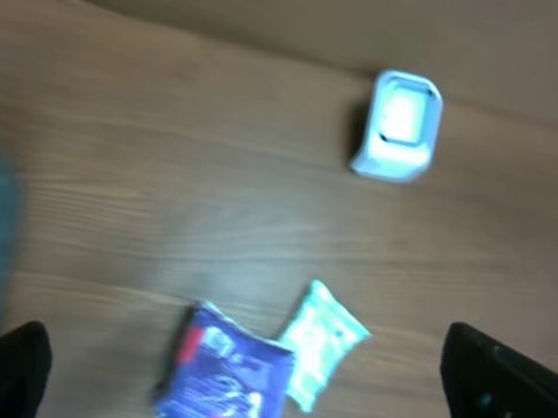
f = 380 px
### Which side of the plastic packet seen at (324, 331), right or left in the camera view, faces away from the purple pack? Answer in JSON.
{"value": "right"}

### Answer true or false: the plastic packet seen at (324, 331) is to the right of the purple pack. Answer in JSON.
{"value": "true"}

